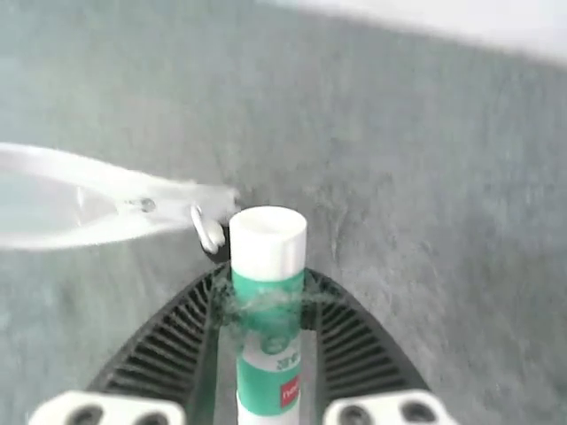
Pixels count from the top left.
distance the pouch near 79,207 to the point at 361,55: 35 centimetres
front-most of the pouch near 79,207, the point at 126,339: The pouch near 79,207
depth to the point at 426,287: 32 centimetres
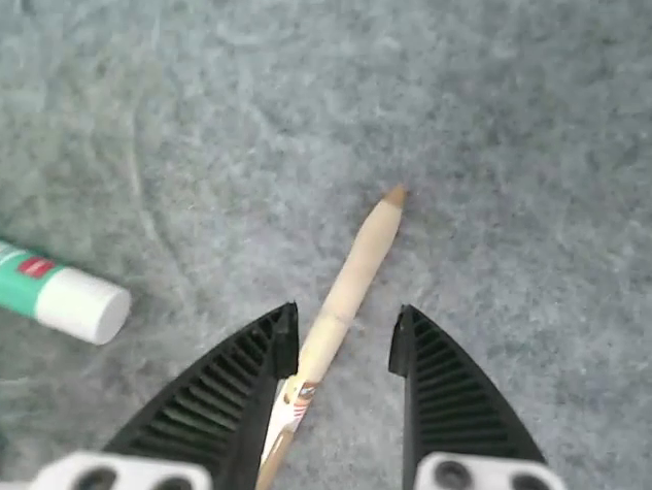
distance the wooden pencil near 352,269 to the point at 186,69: 9 centimetres
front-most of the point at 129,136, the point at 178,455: The point at 178,455
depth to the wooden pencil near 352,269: 15 centimetres
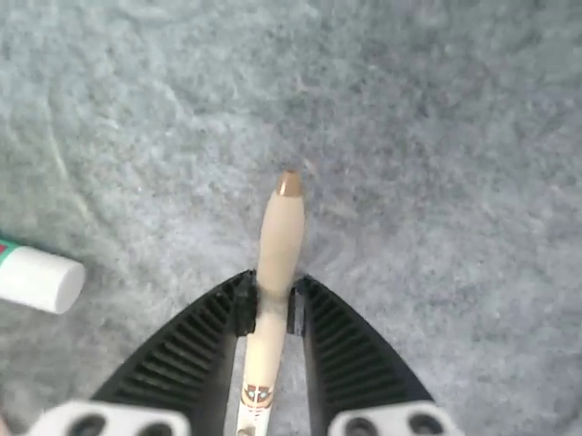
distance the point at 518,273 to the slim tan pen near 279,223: 10 centimetres
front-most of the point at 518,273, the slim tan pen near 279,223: The slim tan pen near 279,223
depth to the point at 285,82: 14 centimetres
